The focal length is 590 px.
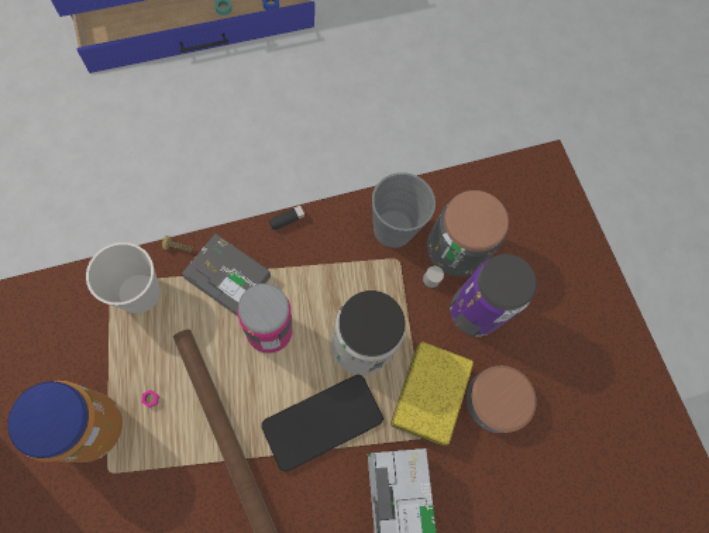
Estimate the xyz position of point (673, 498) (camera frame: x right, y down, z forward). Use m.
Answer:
(0.414, 0.302, 0.768)

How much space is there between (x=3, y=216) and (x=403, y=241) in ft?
4.520

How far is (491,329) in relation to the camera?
0.775 m

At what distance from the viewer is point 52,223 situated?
1673mm

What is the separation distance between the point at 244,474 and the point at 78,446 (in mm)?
195

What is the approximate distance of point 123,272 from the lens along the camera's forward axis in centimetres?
78.2

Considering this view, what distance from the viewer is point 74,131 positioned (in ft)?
5.818

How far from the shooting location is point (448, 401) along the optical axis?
0.746 metres

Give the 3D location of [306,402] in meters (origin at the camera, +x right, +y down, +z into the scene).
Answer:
(-0.062, 0.177, 0.759)

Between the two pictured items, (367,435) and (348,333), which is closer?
(348,333)

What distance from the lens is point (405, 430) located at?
75.4 centimetres

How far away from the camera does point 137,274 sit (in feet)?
2.621

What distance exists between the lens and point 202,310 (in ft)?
2.610

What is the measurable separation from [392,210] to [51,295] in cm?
49.1

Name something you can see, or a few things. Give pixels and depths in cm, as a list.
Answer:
- phone (322, 422): 75.2 cm
- cup (401, 207): 85.5 cm
- jar (494, 295): 68.5 cm

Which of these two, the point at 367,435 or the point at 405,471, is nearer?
the point at 405,471

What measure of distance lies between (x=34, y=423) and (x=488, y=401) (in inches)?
20.91
